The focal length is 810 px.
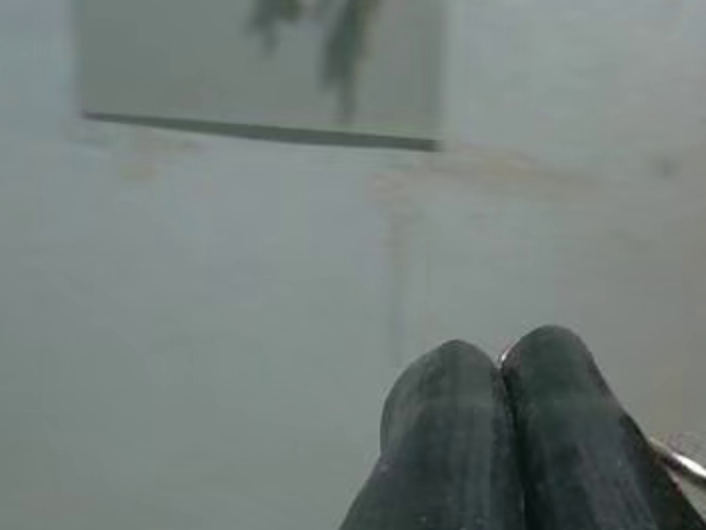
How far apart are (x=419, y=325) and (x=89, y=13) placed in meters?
0.36

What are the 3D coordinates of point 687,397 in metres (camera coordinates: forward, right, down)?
(0.673, 0.287, 0.114)

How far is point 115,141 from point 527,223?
34.8 centimetres

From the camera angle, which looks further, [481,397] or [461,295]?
[461,295]

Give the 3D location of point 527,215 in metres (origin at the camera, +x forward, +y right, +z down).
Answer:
(0.651, 0.139, -0.039)

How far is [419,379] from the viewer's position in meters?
0.09

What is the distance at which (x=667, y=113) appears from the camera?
0.60m

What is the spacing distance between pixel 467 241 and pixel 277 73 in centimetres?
19.9

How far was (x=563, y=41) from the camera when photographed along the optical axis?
0.60m

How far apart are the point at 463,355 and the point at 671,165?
0.58 m

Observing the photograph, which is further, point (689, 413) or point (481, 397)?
point (689, 413)

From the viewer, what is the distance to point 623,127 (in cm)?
61.4

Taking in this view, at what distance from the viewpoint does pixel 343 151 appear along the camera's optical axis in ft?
2.17

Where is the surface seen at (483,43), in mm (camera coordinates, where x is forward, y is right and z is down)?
(613, 96, -164)

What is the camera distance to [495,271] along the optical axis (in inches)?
26.47

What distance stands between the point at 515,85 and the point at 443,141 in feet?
0.23

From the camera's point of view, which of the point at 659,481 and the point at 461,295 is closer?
the point at 659,481

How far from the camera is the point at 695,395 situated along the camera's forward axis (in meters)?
0.67

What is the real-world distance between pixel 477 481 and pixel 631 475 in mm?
13

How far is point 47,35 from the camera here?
68.8 cm

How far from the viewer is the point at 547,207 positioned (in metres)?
0.65
